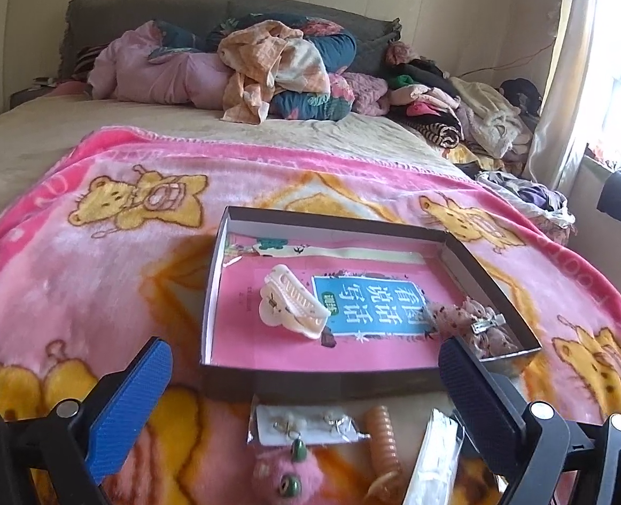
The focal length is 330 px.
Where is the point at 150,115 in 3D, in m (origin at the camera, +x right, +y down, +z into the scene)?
(-0.521, -0.449, 0.924)

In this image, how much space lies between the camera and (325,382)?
0.206m

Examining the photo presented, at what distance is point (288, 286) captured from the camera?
288 mm

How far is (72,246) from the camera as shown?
307 mm

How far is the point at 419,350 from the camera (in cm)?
28.4

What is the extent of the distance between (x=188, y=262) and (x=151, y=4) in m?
2.023

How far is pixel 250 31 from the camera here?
3.300ft

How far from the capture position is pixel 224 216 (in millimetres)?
355

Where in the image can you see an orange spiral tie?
(381, 439)

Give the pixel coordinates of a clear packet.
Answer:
(432, 471)

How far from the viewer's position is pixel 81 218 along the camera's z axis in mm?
359

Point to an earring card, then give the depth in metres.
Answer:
[303,426], 0.191 metres

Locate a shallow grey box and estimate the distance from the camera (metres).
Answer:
(303, 380), 0.203 metres

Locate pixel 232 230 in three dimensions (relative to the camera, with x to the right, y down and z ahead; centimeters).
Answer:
(-9.3, -2.6, 38.5)

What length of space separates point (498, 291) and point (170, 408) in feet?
1.130

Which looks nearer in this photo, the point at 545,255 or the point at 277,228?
the point at 277,228

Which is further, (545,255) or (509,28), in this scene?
(509,28)

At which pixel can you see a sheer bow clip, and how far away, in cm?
(474, 321), 28.3 cm

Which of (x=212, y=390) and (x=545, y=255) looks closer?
(x=212, y=390)

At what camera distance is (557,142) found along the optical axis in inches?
55.85

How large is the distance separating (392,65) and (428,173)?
4.348 feet

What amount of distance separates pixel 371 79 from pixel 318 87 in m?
0.731
